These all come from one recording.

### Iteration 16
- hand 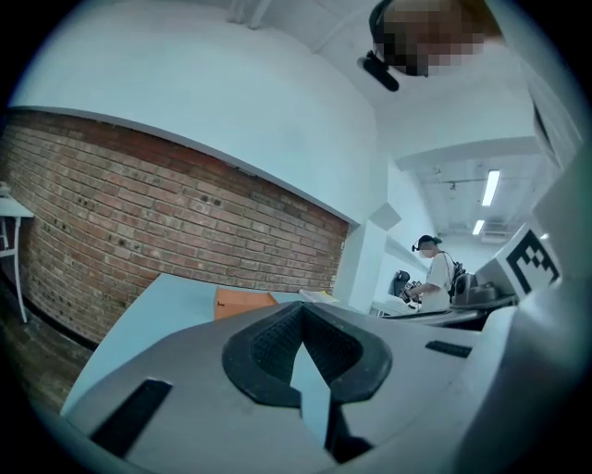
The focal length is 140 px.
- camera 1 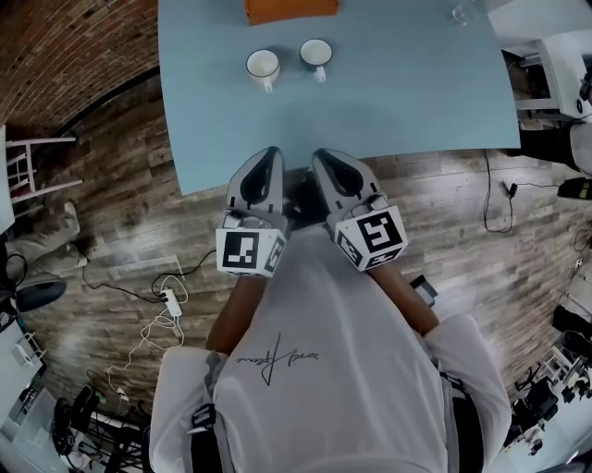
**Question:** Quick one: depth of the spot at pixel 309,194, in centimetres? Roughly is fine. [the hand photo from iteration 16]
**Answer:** Approximately 84 centimetres.

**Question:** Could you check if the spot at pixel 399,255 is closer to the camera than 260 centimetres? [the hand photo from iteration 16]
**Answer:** Yes


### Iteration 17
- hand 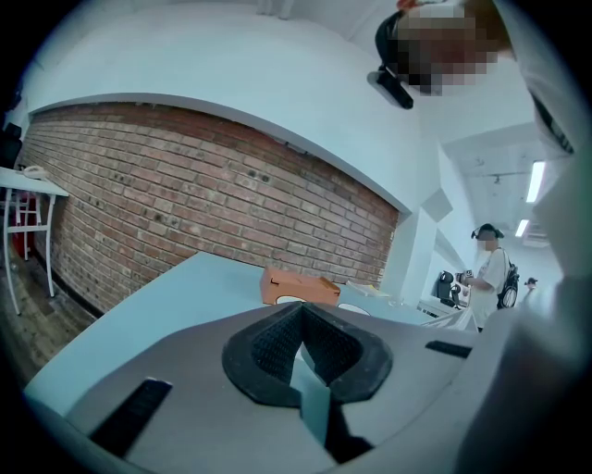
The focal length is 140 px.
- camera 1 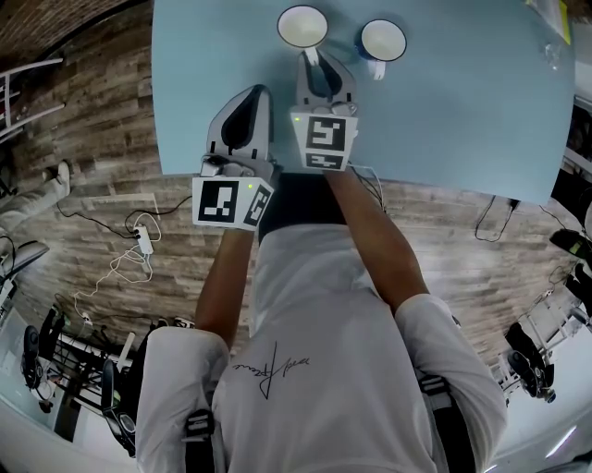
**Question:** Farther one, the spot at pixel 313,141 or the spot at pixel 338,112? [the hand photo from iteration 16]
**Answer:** I'd go with the spot at pixel 338,112.

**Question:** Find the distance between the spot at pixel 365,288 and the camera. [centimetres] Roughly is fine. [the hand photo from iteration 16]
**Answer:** I'd estimate 113 centimetres.

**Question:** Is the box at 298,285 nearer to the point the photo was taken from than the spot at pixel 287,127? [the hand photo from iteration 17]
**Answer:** Yes

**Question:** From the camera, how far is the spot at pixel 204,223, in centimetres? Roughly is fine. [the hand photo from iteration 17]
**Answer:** Depth: 59 centimetres.

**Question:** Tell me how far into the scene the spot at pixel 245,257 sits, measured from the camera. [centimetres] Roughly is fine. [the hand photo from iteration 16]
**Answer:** 78 centimetres or so.

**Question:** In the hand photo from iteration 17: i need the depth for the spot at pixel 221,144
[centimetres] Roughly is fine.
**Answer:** 58 centimetres or so.

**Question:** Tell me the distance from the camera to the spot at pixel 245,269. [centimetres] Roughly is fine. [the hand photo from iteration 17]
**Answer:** The camera is 58 centimetres from the spot at pixel 245,269.

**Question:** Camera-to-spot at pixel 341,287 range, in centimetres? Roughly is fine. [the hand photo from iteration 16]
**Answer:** Depth: 112 centimetres.

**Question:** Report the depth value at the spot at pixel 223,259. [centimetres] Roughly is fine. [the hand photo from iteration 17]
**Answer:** Somewhere near 59 centimetres.

